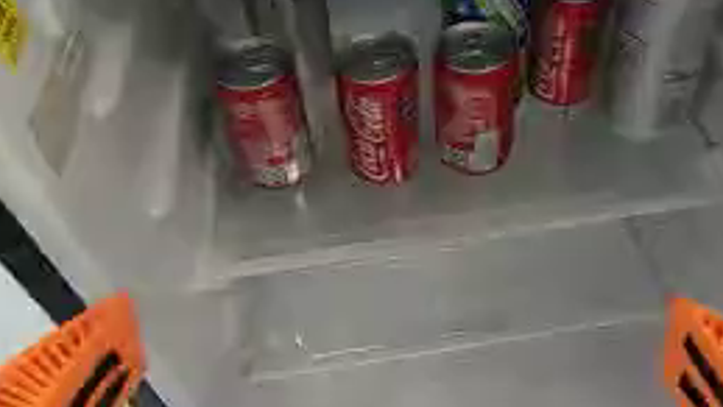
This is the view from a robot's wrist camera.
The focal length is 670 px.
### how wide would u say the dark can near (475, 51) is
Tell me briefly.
Approximately 5.5 cm.

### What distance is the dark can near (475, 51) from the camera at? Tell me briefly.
44.7 cm from the camera.

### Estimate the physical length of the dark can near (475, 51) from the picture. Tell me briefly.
Estimated 11.0 cm.

